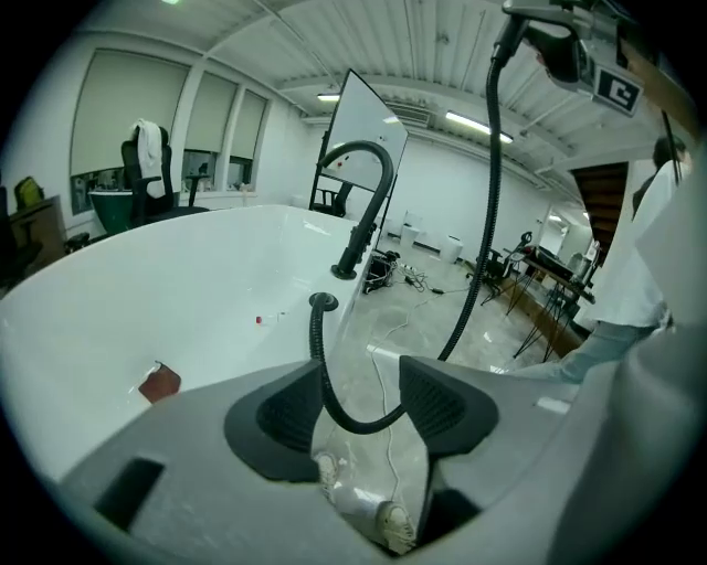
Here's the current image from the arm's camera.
Between the spot at (424,169) and the spot at (296,166), the one more in the foreground is the spot at (424,169).
Of the spot at (319,200) and the spot at (392,168), the one sitting further away is the spot at (319,200).
The image puts the spot at (423,230) at a depth of 3.72 meters.
The distance from the camera to the spot at (472,217) comes out to 3.26 meters.
